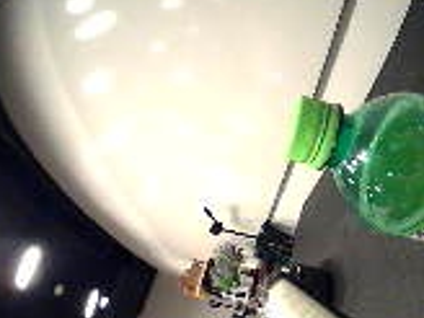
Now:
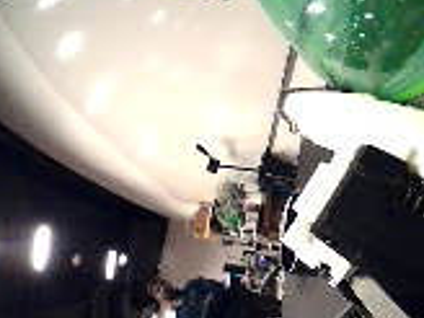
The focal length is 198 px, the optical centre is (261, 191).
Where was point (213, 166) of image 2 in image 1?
[215, 229]
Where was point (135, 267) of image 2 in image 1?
[114, 313]
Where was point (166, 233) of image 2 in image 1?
[152, 286]
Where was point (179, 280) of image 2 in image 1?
out of view
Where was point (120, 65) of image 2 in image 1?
[148, 125]
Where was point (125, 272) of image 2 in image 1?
[103, 315]
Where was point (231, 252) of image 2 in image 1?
[218, 314]
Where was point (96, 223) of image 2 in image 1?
[86, 259]
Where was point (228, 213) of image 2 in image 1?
[224, 274]
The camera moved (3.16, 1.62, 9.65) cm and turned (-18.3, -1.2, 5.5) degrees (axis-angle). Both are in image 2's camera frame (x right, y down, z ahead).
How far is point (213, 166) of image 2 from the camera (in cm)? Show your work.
Match in image 1: (215, 229)
Lens distortion: small
Corrected for the turn = (215, 229) rotated by (18.3, 1.2, -5.5) degrees = (221, 169)
Disparity in x = 221 - 213 = 8 px, too small to triangulate
Depth ≈ 128.2 cm
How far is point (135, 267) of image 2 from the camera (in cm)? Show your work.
Match in image 1: (114, 313)
Lens distortion: too large to triangulate
Depth ≈ 531.2 cm
